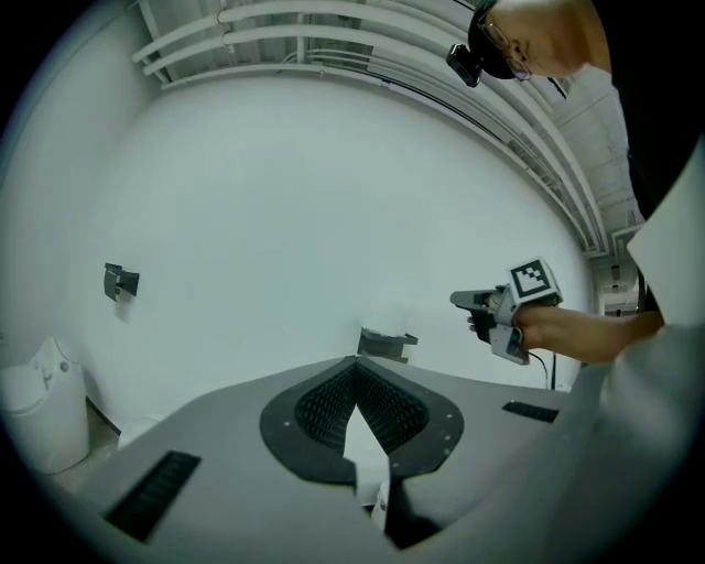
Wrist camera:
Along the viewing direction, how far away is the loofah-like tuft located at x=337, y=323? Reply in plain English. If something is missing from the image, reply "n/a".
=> n/a
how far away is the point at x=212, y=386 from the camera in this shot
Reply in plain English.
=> Approximately 43 centimetres.
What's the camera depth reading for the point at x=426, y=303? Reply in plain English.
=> That's 62 centimetres.
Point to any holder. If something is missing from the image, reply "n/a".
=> x=386, y=342
